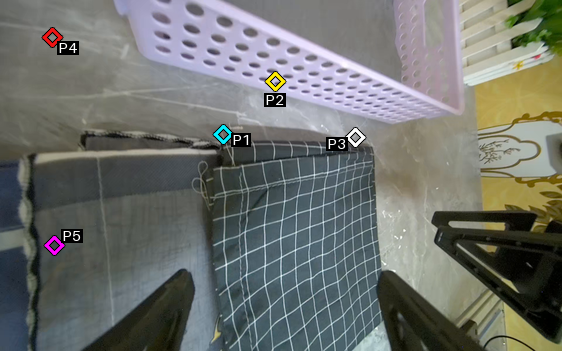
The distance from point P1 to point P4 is 0.11 m.
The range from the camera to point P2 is 0.17 m.
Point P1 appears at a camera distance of 0.17 m.
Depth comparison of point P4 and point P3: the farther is point P3.
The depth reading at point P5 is 0.10 m.
